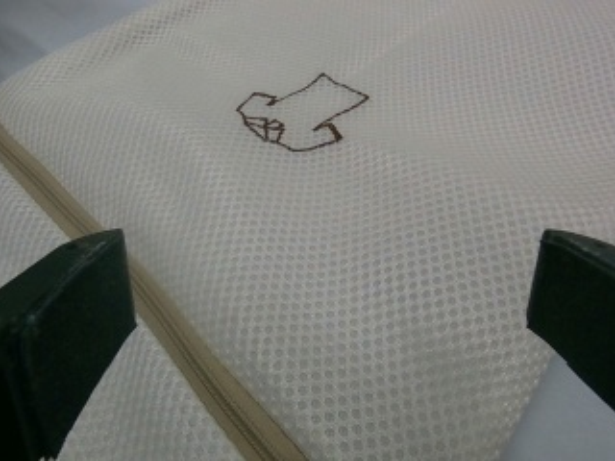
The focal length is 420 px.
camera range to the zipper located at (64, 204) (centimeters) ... 19.4
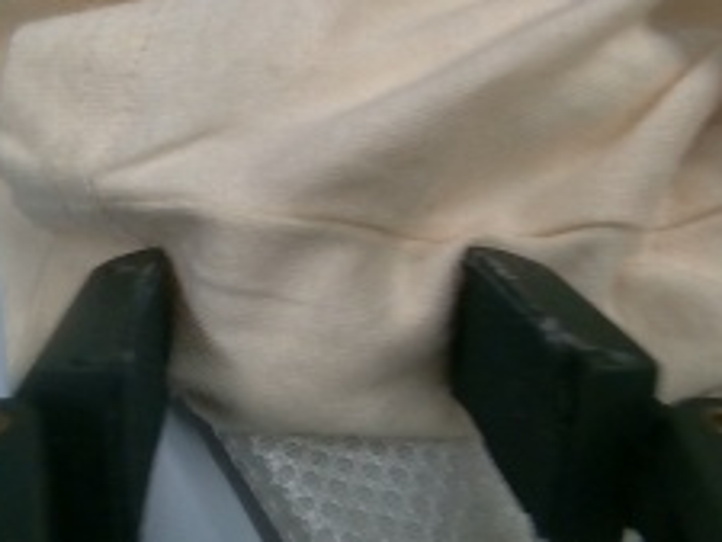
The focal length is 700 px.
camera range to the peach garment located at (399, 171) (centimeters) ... 8.9
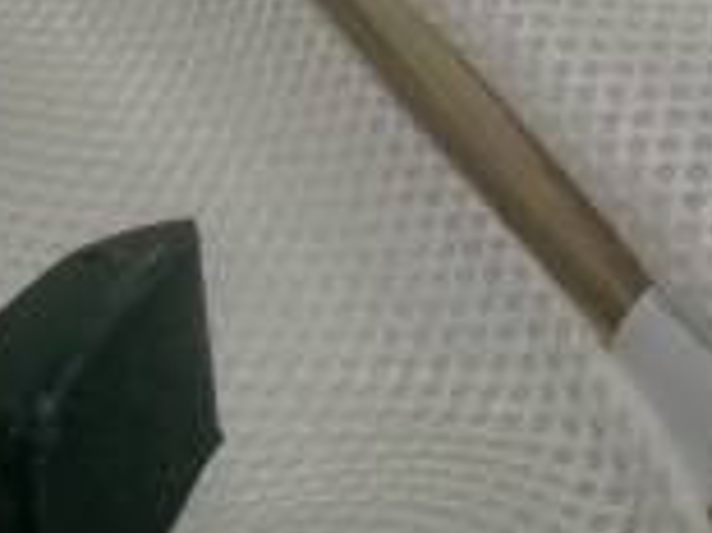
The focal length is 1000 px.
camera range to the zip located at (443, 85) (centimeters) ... 14.1
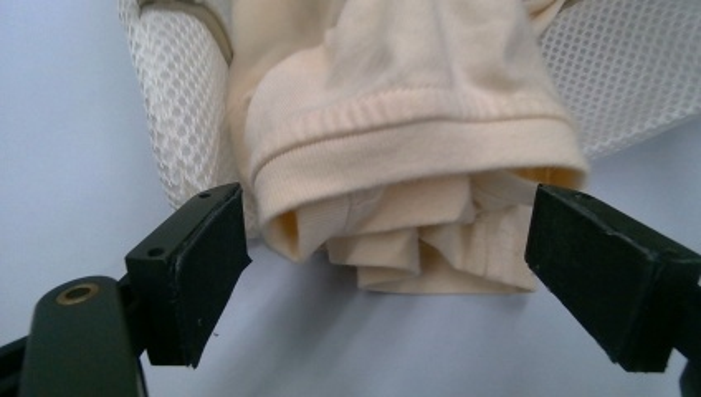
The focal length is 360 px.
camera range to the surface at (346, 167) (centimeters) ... 8.0
